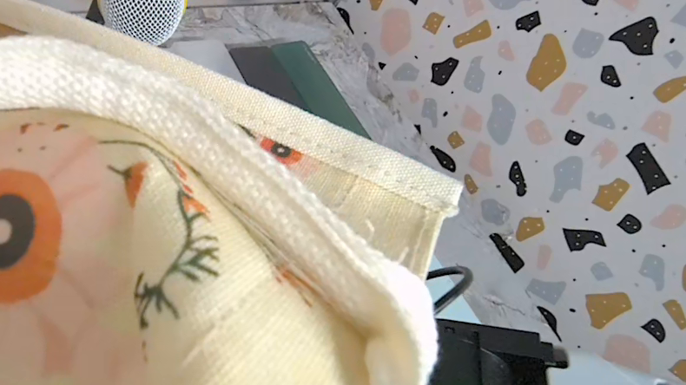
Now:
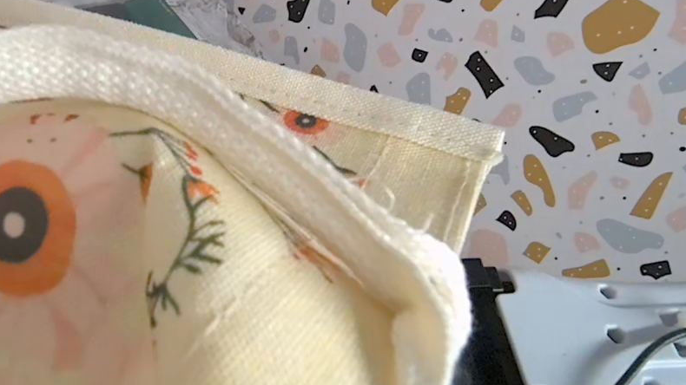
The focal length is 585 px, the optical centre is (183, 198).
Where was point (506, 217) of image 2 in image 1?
[654, 326]
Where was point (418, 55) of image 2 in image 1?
[572, 138]
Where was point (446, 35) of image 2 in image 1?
[608, 121]
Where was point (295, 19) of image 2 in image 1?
[439, 82]
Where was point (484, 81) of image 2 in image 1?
[647, 175]
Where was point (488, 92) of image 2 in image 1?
[650, 188]
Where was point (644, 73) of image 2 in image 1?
out of view
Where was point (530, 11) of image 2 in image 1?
out of view
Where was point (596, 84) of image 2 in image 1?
out of view
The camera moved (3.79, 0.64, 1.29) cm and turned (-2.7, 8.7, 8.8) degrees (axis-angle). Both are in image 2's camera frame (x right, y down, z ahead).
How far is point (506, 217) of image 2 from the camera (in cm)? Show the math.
Same point in image 1: (654, 326)
Lens distortion: small, but non-square pixels can throw off triangulation
Depth by eye ≈ 76.6 cm
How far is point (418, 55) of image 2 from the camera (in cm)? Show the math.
Same point in image 1: (572, 138)
Lens distortion: small, but non-square pixels can throw off triangulation
Depth by eye ≈ 76.1 cm
